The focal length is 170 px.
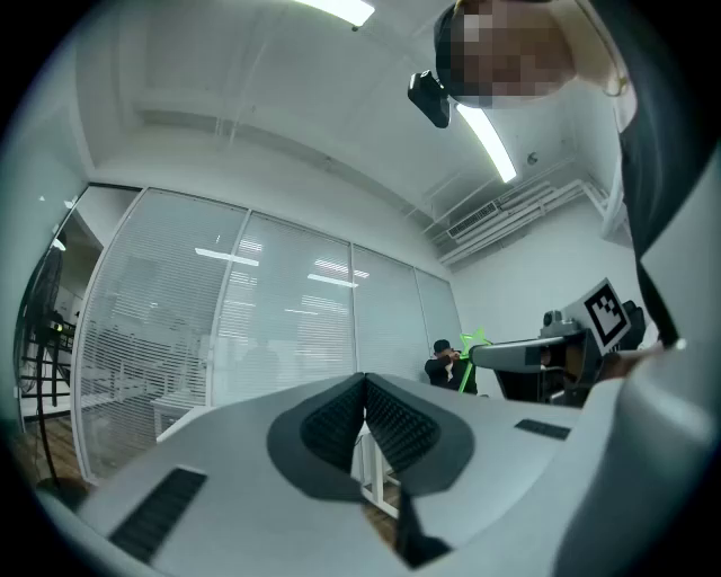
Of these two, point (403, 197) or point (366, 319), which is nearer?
point (366, 319)

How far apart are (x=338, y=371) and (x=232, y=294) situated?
0.978 m

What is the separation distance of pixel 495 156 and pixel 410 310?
2.059 metres

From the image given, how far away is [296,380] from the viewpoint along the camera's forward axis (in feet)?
3.507

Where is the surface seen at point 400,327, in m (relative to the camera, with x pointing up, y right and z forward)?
(-0.436, 0.429, 1.827)

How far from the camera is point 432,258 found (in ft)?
9.527

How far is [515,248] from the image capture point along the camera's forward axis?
89.08 inches

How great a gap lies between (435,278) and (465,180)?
1.680 meters

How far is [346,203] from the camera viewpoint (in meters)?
2.087

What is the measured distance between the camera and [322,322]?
4.431 ft

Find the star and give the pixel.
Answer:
[474, 336]

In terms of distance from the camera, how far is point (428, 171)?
208.9cm

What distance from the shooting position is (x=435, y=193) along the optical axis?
2.356 meters

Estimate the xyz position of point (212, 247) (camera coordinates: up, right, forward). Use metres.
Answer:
(0.303, -1.110, 1.007)

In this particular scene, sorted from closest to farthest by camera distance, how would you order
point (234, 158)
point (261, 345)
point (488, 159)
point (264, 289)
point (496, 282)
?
point (261, 345) < point (264, 289) < point (234, 158) < point (488, 159) < point (496, 282)

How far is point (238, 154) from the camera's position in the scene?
1347 mm

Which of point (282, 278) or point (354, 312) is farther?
point (354, 312)

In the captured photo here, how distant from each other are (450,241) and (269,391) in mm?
3583
